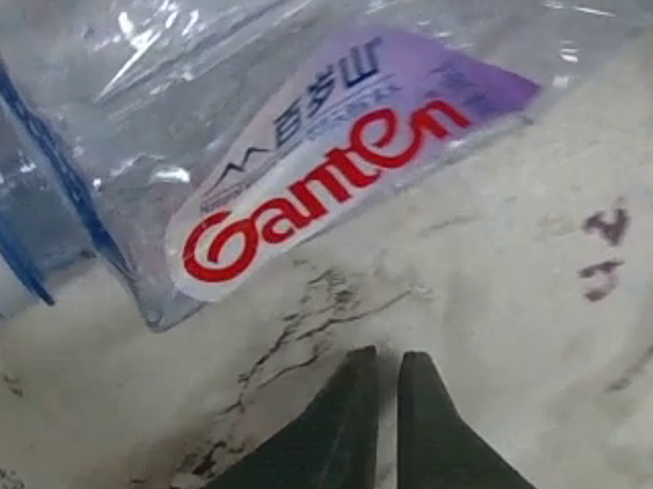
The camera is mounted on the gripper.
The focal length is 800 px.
distance from camera to pixel x=23, y=375?
Approx. 14.1 centimetres
Depth of pixel x=418, y=397 from the viewer?
Approx. 11.5 centimetres
What distance is pixel x=326, y=457 from the camera at?
Approx. 9.5 centimetres
